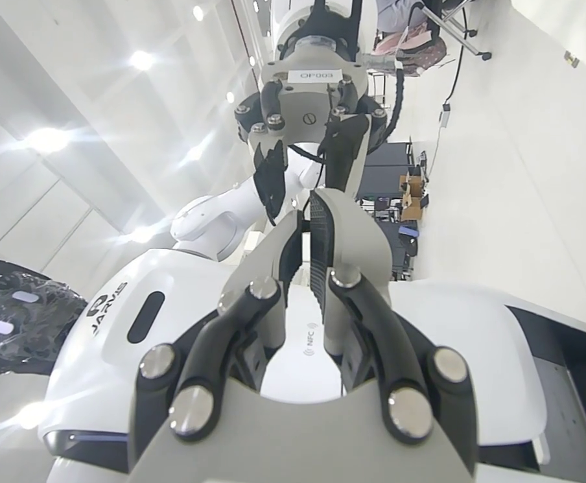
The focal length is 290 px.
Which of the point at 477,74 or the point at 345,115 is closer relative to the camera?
the point at 345,115

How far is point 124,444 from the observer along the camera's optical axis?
0.390 metres

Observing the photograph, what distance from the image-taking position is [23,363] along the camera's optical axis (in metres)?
0.518

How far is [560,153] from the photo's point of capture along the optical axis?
51.12 inches

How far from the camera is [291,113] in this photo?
19.7 cm

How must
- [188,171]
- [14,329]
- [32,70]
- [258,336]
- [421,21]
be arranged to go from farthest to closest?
[188,171] > [32,70] > [421,21] > [14,329] > [258,336]

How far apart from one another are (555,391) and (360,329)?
0.673 metres

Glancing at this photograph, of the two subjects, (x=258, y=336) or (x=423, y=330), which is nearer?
(x=258, y=336)

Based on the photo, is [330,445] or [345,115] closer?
[330,445]

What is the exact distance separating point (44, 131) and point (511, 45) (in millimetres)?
4823

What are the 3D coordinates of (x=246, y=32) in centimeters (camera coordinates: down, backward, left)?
(-465.7, -591.5, 103.1)

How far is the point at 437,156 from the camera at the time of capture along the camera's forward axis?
3.534m

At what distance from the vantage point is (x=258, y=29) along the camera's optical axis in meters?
5.902

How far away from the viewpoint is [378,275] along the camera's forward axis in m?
0.093

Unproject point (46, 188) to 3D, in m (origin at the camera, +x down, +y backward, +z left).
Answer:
(-0.686, -3.707, 3.075)

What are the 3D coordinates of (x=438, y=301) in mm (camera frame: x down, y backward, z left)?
(73, -366, -184)

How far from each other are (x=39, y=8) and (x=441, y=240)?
5397 millimetres

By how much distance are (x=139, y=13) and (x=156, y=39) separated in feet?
1.234

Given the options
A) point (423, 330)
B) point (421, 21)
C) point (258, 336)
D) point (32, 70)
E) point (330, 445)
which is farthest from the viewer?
point (32, 70)

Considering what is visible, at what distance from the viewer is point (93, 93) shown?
147.49 inches

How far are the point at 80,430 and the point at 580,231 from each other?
1742 mm

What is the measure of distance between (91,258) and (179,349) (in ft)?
16.653

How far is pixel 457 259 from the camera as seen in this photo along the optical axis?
283.3 cm
